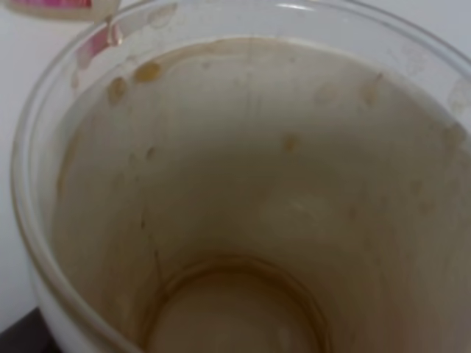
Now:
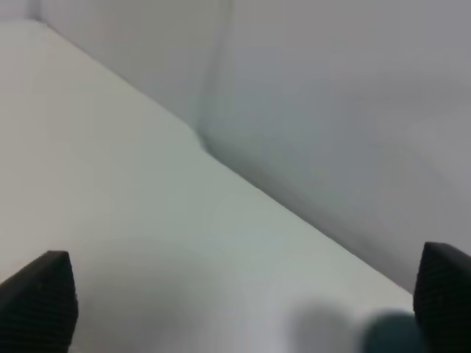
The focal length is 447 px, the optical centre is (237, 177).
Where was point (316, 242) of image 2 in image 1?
out of view
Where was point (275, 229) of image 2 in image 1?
out of view
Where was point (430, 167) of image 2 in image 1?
out of view
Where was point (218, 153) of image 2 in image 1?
out of view
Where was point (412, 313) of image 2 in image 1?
on the gripper
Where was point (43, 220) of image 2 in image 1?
out of view
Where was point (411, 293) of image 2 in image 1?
on the gripper
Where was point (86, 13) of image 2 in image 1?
out of view
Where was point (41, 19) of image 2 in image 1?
out of view
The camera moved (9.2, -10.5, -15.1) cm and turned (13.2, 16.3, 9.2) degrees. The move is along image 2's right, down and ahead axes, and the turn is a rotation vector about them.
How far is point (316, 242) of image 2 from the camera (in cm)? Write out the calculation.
In image 1: out of view, so can't triangulate
Estimated depth: about 48.2 cm
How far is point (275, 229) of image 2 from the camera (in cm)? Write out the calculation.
In image 1: out of view, so can't triangulate
Estimated depth: about 48.4 cm
